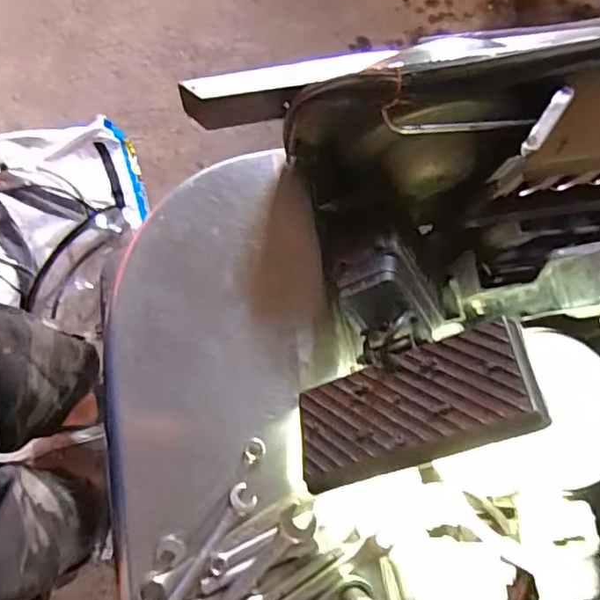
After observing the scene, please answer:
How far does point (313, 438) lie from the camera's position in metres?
0.55

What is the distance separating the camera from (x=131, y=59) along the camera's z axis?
1546mm

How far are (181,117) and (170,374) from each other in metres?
1.06

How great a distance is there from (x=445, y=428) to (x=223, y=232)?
1.043 ft

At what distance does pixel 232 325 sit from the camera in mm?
627

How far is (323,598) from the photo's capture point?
56.0 centimetres

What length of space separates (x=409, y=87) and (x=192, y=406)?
0.38 meters

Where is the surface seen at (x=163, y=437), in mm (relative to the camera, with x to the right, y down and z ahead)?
(-140, 139, 590)

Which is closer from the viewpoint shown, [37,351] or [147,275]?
[147,275]

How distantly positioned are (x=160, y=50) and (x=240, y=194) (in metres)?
1.07

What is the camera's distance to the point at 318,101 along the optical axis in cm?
55.2

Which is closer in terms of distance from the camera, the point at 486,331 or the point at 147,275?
the point at 486,331

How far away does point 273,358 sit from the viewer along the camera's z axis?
2.042ft

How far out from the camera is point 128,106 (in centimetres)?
150.5

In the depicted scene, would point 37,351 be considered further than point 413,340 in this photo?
Yes

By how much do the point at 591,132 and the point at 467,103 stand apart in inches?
6.00

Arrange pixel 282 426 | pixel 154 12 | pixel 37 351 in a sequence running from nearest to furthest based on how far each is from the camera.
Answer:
1. pixel 282 426
2. pixel 37 351
3. pixel 154 12

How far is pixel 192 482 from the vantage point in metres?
0.58

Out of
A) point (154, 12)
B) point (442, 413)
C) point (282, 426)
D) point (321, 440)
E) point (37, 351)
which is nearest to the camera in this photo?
point (442, 413)

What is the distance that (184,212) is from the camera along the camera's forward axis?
645 millimetres

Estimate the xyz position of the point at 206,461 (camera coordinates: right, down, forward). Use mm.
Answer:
(-95, 161, 585)

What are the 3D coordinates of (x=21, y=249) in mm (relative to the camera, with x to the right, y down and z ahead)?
(-591, -108, 1197)

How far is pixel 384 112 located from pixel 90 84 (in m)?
1.23
